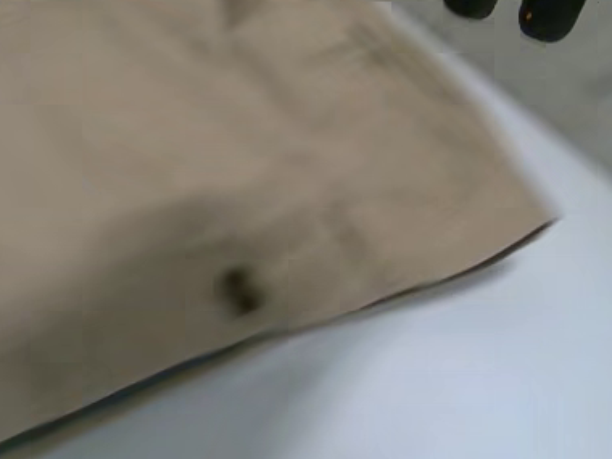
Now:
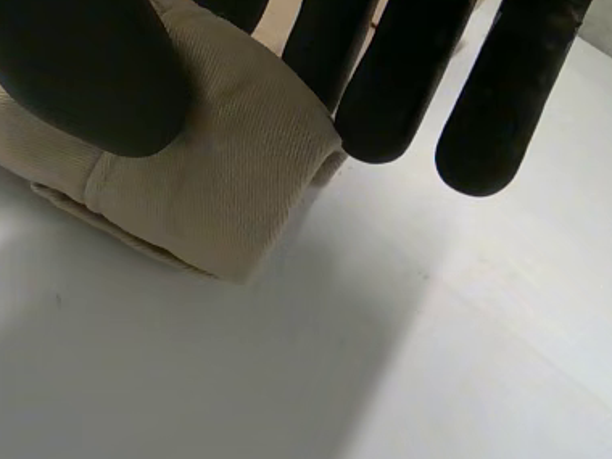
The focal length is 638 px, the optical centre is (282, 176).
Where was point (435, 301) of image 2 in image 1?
out of view
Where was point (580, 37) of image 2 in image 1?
out of view
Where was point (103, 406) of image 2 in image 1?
out of view
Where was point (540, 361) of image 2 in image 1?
out of view
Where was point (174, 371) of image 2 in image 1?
out of view
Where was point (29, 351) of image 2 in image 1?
out of view
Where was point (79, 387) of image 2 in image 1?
out of view
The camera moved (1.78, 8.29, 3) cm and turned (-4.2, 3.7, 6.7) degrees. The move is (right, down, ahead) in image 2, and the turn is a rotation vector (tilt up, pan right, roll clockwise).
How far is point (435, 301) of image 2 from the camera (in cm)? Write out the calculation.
Same point in image 1: out of view, so can't triangulate
Depth by eye: about 19.4 cm
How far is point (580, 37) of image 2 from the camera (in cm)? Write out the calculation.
Same point in image 1: out of view, so can't triangulate
Depth by eye: about 65.0 cm
